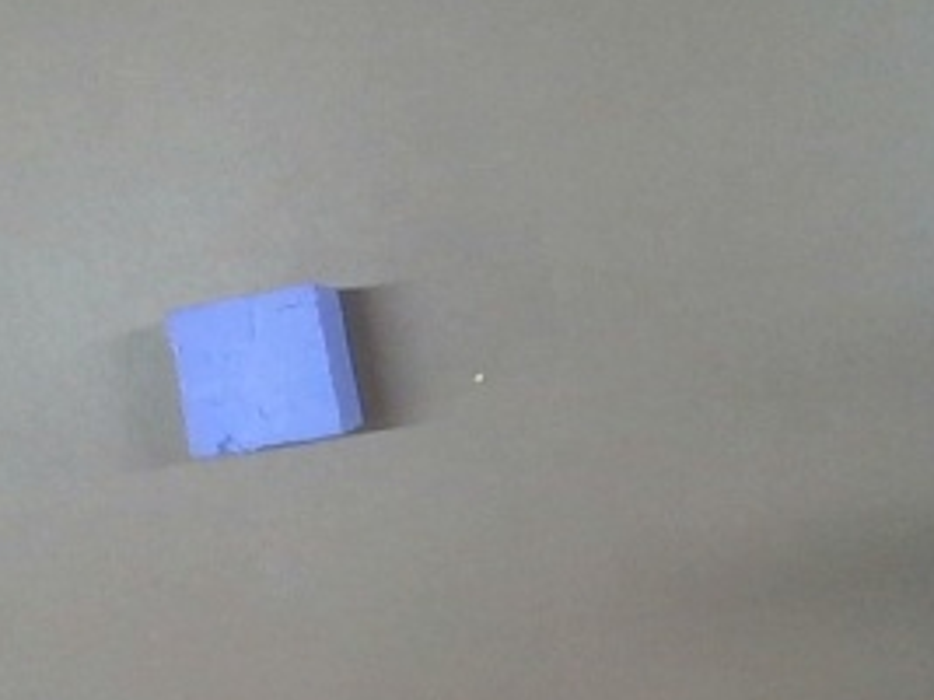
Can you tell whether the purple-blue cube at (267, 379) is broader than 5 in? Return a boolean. false
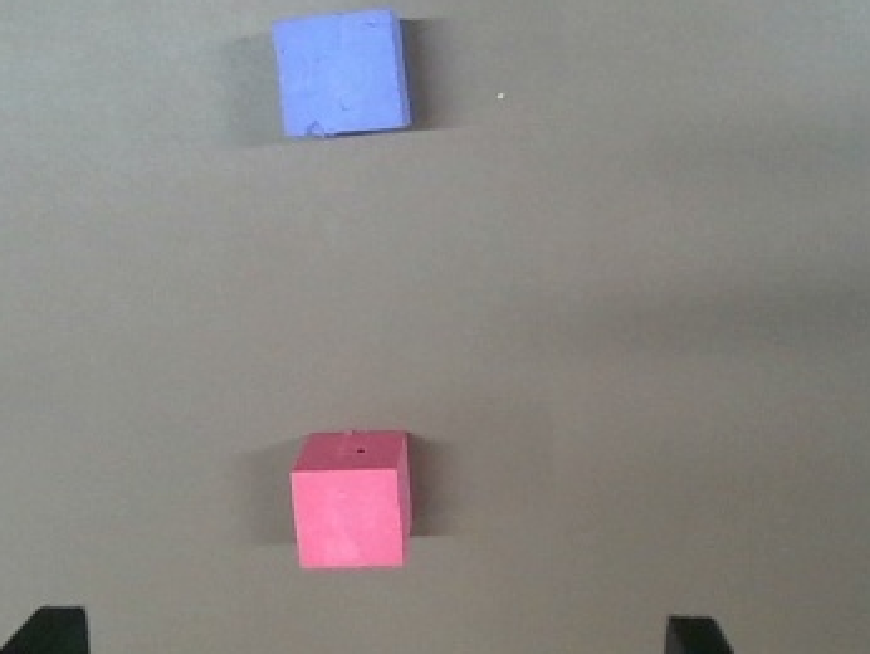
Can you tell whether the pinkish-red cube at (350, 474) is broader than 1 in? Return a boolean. true
